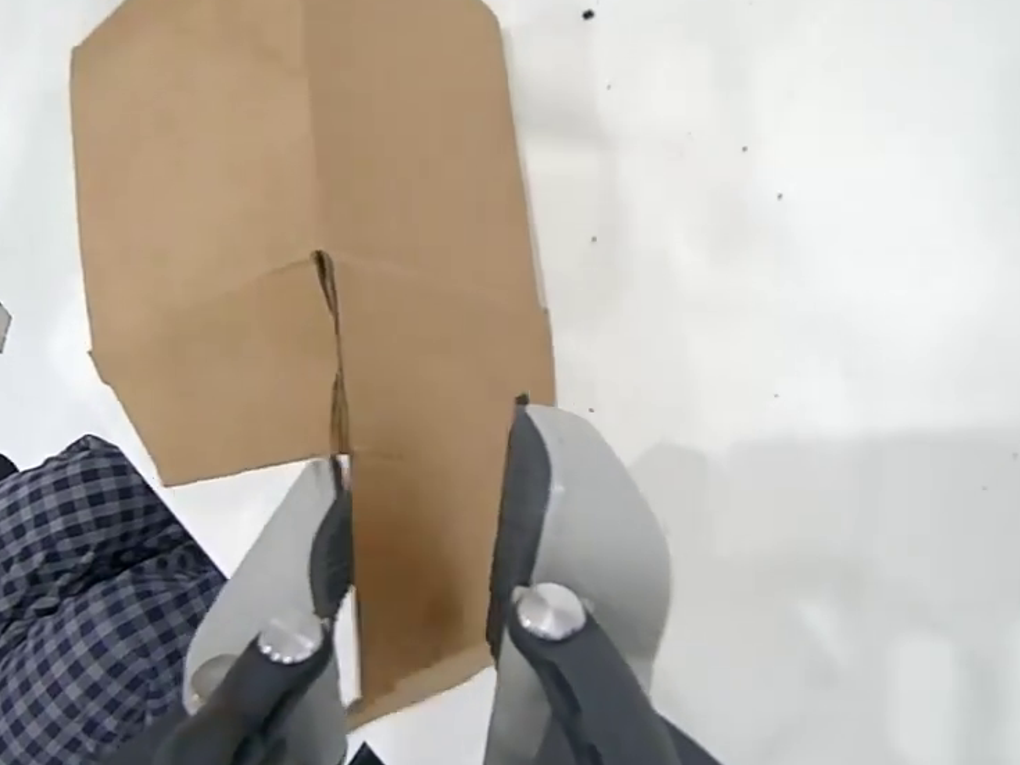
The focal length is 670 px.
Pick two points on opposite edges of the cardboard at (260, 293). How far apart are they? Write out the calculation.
Physical size ≈ 11.3 cm
Opposite edges: (92, 321), (532, 249)
Size in pixels = √((532 − 92)² + (321 − 249)²) = 446 px
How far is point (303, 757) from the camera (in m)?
0.081
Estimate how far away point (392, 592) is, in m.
0.126
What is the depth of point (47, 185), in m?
0.333
